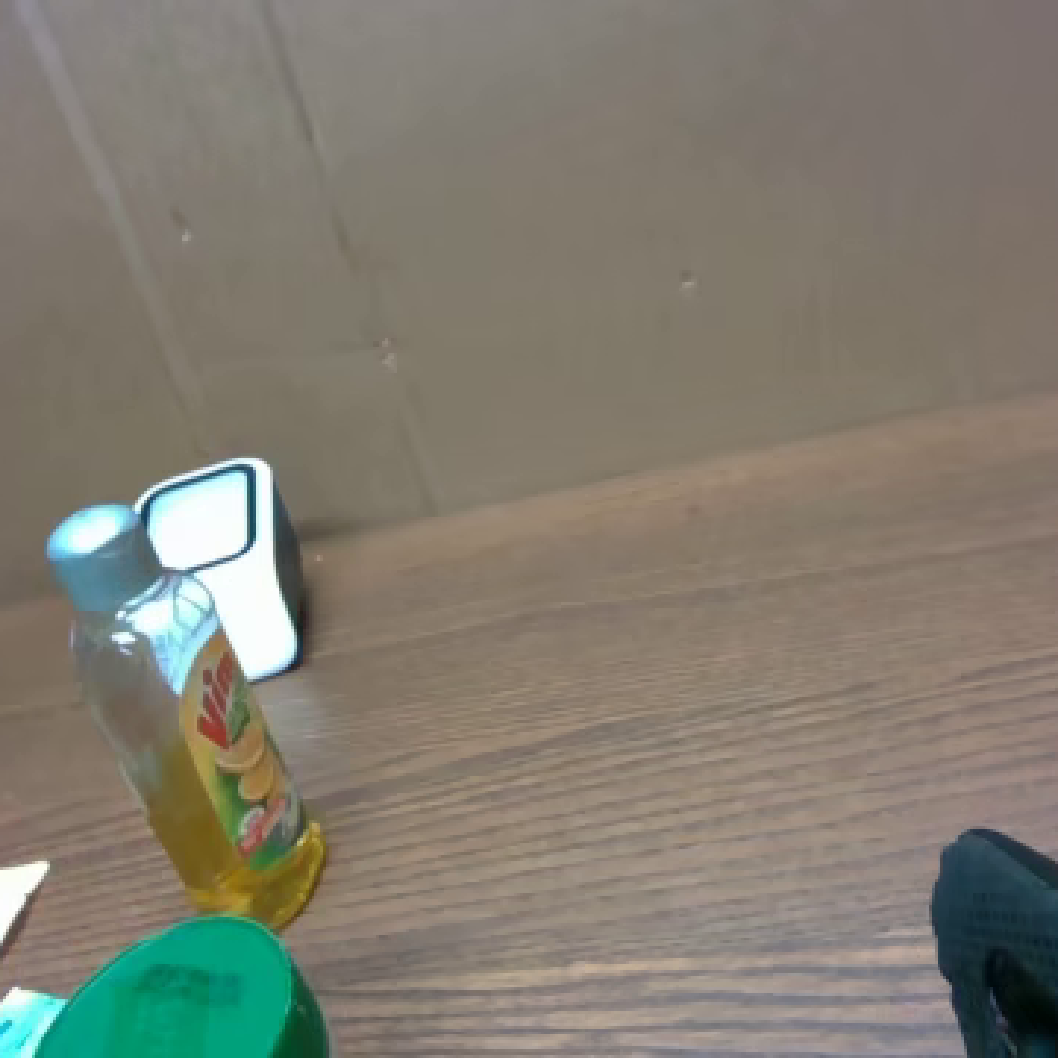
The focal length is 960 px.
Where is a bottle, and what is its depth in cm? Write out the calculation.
Pixel: (160, 674)
Opposite edges: (113, 750), (248, 686)
Span in pixels = sqrt((248 - 113)^2 + (750 - 686)^2) = 149 px
Real span: about 5.0 cm
Distance from the camera = focal length * real span / span in pixels = 960 * 5.0 / 149 = 32.2 cm
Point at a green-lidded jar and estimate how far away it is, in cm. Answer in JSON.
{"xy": [201, 997], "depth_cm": 22.6}
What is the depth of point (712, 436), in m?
0.612
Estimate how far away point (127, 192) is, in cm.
58.7
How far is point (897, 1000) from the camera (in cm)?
26.4
